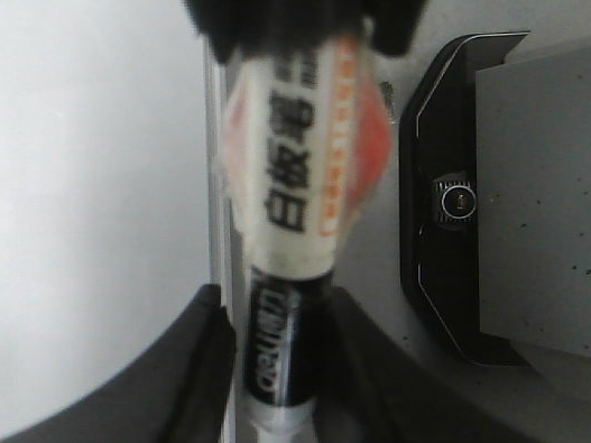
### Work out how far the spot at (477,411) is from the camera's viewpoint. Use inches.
3.0

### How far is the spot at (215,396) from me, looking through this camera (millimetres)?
93

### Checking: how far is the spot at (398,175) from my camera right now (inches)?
40.6

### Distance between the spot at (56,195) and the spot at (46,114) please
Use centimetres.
3.8

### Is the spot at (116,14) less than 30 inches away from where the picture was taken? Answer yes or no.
yes

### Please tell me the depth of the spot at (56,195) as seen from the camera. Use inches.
10.3

